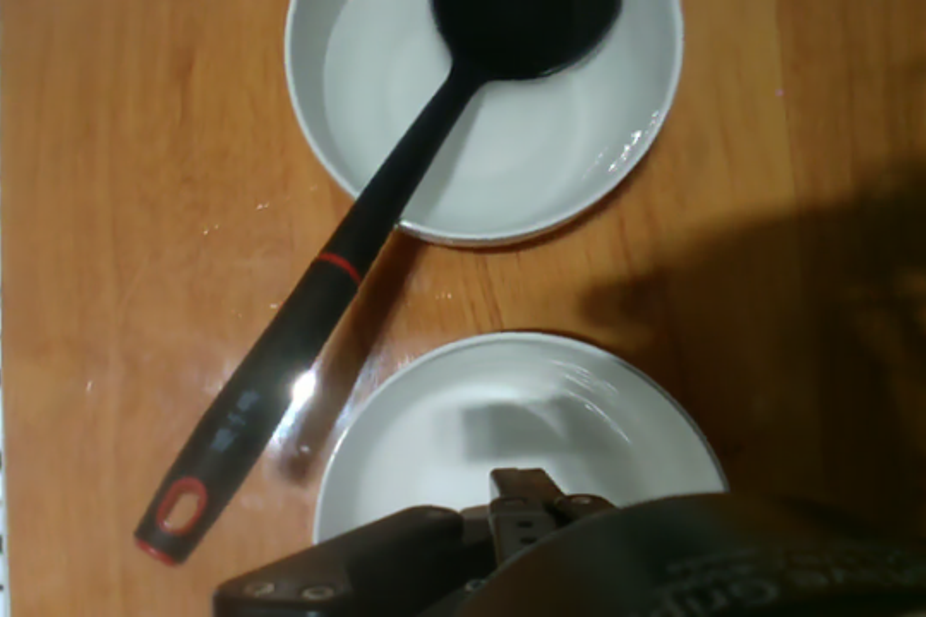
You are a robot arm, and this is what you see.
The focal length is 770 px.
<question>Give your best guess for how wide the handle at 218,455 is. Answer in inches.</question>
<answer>0.9in</answer>
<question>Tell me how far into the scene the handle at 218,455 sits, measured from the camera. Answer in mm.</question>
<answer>276mm</answer>
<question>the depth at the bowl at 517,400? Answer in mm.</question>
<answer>405mm</answer>
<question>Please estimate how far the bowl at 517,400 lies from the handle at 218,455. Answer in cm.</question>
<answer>18.2cm</answer>
